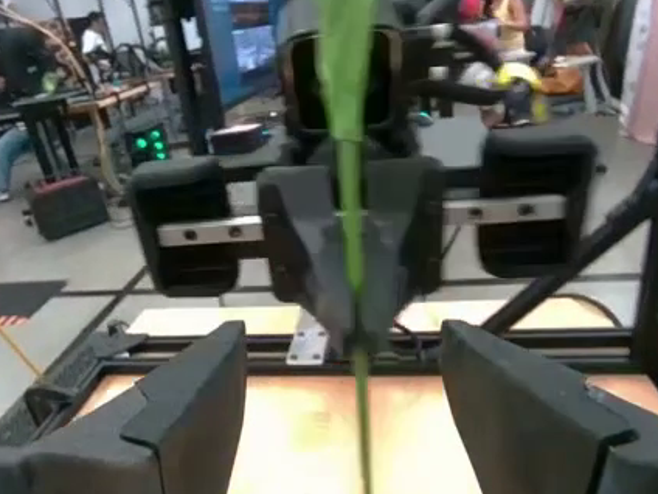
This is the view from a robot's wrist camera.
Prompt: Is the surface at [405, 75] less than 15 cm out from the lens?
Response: nope

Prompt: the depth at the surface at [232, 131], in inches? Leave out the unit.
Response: 49.0

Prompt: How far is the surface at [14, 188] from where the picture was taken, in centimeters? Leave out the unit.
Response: 424.6

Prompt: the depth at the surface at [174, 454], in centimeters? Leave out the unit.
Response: 6.2

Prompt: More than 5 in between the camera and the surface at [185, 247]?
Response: yep

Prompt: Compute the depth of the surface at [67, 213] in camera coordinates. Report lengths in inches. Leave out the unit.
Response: 141.5

